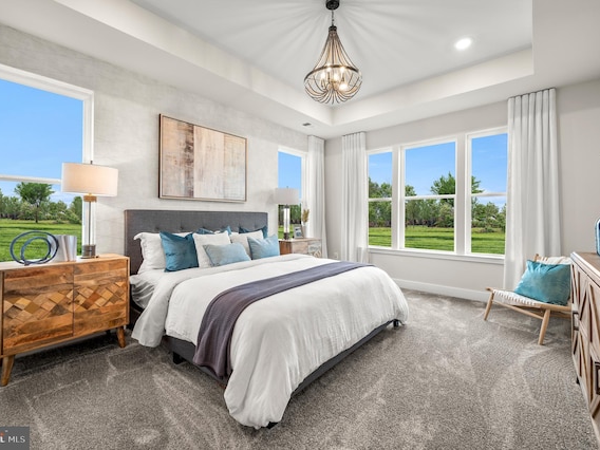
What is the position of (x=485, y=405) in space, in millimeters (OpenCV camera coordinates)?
(1173, 1142, 1882)

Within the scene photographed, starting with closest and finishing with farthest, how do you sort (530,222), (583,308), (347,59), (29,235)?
(583,308)
(29,235)
(347,59)
(530,222)

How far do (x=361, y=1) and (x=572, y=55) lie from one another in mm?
2152

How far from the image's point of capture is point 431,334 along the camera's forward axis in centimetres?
300

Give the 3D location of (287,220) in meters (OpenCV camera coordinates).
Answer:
(-0.21, -0.08, 4.84)

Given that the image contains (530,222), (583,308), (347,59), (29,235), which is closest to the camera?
(583,308)

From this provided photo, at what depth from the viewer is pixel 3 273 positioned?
1977mm

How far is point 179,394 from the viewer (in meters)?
1.93

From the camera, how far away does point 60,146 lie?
282 centimetres

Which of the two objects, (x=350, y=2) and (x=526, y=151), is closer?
(x=350, y=2)

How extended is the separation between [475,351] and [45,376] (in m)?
3.47

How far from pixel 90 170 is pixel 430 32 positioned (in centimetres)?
348

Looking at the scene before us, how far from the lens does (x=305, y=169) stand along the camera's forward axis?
565 cm

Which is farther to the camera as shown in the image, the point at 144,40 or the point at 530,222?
the point at 530,222

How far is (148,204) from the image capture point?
3.30m

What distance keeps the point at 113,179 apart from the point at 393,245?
417 centimetres

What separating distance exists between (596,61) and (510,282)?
2548 mm

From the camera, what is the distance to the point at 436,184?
4754mm

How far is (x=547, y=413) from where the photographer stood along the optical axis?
181cm

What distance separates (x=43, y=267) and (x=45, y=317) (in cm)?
37

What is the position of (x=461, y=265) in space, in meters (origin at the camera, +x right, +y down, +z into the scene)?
(2.38, 0.60, 4.38)

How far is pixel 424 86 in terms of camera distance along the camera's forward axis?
13.2 ft

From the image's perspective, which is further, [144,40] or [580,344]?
[144,40]
